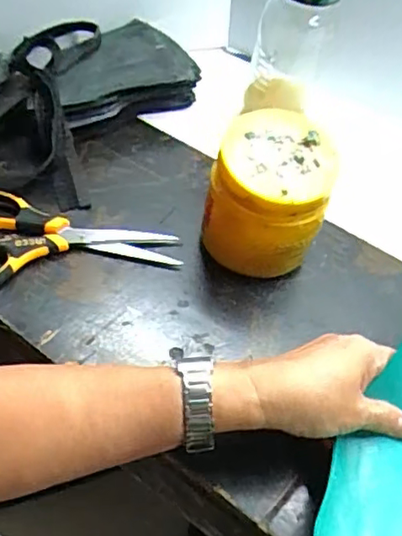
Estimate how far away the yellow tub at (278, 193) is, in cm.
45.5
